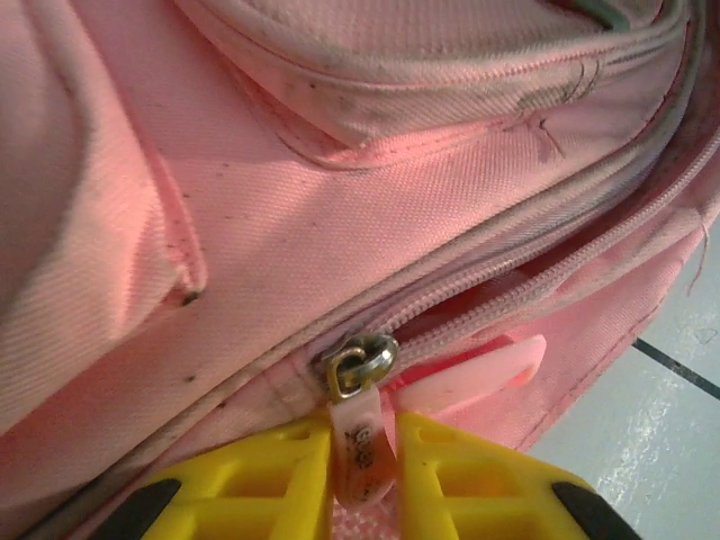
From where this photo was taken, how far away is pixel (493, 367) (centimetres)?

It's about 9.8 cm away.

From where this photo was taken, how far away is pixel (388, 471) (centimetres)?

It's about 8.5 cm away.

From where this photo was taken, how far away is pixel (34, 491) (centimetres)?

It's about 6.8 cm away.

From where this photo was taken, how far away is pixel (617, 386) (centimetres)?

It's about 15.1 cm away.

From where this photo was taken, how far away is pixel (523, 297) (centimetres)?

It's about 9.2 cm away.

